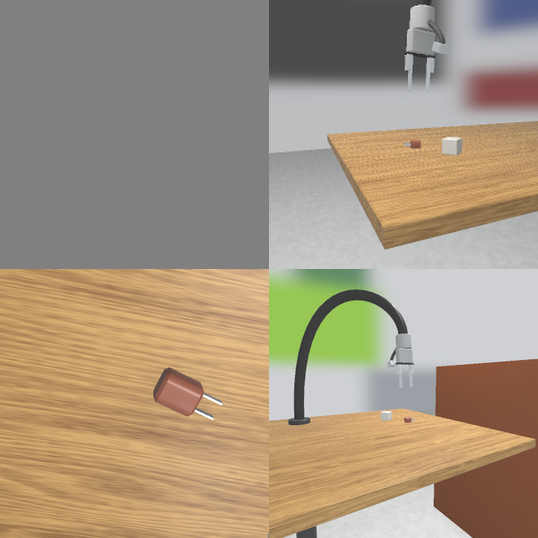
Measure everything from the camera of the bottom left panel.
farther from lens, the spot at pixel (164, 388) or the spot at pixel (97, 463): spot at pixel (97, 463)
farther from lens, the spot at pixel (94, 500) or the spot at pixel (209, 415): spot at pixel (94, 500)
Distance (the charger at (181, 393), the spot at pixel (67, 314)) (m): 0.095
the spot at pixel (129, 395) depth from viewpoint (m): 0.273
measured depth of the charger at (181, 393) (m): 0.246
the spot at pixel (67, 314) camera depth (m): 0.254
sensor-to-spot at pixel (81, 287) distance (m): 0.248
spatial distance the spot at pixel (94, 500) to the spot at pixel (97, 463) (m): 0.036
